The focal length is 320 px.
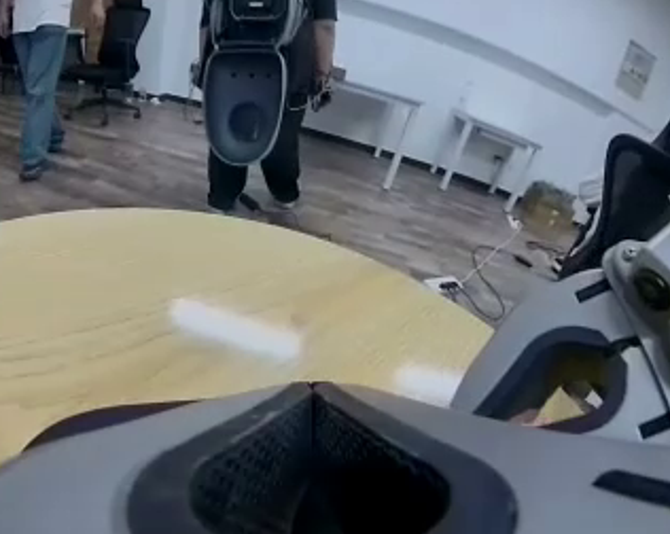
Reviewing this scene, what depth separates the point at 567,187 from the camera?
3442 millimetres

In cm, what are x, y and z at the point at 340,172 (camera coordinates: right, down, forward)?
(5.2, -81.4, 268.4)

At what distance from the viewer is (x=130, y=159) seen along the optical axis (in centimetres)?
182.5

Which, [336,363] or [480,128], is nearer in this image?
[336,363]

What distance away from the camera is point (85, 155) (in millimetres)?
1694

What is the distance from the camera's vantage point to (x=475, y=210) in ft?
9.498

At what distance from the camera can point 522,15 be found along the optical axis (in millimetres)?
2433

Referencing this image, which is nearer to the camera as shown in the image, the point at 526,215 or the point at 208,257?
the point at 208,257

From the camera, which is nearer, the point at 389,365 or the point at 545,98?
the point at 389,365

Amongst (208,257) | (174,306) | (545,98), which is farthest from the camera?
(545,98)

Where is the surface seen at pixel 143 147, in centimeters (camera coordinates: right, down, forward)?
(-143.0, -87.3, 203.3)

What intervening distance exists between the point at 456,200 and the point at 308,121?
5.889 feet

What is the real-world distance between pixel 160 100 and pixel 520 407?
417.7 cm

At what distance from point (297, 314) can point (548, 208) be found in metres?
3.686

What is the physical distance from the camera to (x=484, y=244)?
2325mm

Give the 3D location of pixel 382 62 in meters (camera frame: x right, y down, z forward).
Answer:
(0.526, -2.094, 2.898)

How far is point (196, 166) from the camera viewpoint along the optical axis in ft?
6.635

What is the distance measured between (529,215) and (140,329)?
12.186 ft

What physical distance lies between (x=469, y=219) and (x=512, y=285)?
2.906 ft

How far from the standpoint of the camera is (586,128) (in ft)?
9.874

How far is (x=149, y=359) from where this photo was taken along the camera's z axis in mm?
167

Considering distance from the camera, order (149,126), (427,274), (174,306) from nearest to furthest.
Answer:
(174,306) < (427,274) < (149,126)

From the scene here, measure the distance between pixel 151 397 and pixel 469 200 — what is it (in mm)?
3376
